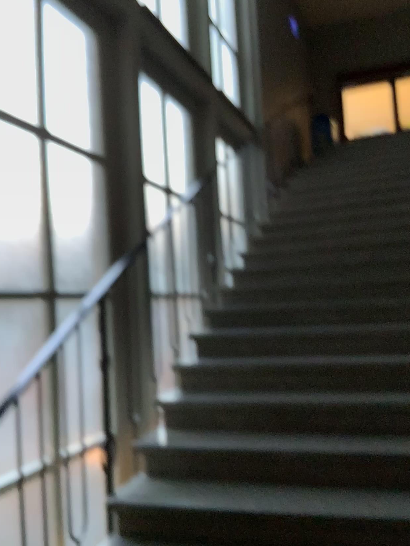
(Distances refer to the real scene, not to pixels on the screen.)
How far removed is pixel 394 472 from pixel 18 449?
1556 mm

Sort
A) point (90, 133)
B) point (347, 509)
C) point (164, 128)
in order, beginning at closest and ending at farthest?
point (347, 509), point (90, 133), point (164, 128)

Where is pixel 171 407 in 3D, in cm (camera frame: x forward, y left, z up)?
(303, 19, -76)

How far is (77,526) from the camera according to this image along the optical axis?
2213 millimetres

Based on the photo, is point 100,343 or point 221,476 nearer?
point 221,476

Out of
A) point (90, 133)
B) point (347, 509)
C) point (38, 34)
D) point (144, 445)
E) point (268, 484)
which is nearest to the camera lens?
point (347, 509)

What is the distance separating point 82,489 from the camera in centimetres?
232

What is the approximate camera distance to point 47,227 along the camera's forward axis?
2863 millimetres

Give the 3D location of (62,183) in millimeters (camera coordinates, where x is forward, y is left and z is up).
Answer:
(3107, 825, 522)

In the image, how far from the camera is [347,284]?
3.90 m

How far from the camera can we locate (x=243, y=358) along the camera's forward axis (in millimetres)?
3314

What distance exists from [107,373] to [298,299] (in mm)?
1413

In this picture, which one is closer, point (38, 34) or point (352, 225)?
point (38, 34)

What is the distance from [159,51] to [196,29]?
2.36 feet

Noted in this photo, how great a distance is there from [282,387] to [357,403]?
16.2 inches

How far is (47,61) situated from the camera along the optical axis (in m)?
3.01

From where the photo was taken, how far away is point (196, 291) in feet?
13.3

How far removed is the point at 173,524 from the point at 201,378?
3.53 feet

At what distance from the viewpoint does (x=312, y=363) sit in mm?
3135

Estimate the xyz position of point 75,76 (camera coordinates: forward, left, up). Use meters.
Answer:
(3.54, 0.86, 1.30)

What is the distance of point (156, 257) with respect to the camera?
4359 mm

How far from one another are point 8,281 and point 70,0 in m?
1.84

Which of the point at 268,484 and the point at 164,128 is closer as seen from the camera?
the point at 268,484
